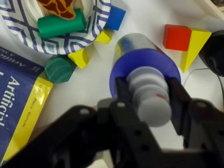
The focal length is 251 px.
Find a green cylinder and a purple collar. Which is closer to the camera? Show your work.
Green cylinder: pixel (61, 25), depth ≈ 32.6 cm
Purple collar: pixel (145, 57), depth ≈ 17.1 cm
Comparison: 17.1 < 32.6
Closer to the camera: purple collar
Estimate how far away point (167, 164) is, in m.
0.078
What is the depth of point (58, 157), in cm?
9.5
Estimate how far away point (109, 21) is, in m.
0.341
